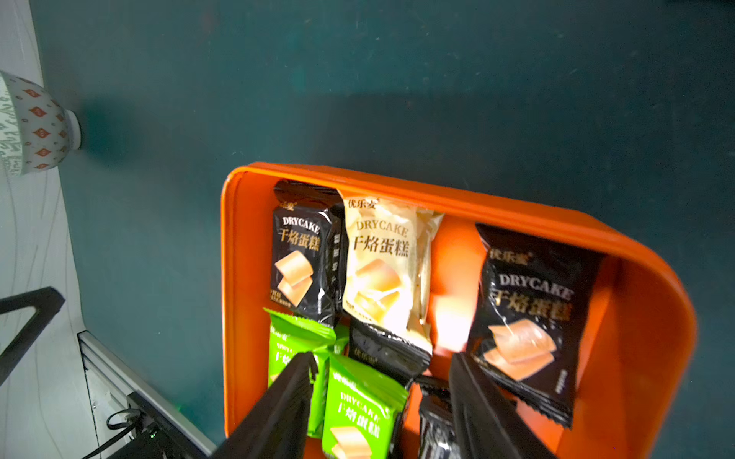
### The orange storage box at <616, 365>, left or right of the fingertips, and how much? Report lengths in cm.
Right: 9.3 cm

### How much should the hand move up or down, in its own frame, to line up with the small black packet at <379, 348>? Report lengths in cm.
Down: 4.2 cm

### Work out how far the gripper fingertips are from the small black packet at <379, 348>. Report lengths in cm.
~6.1 cm

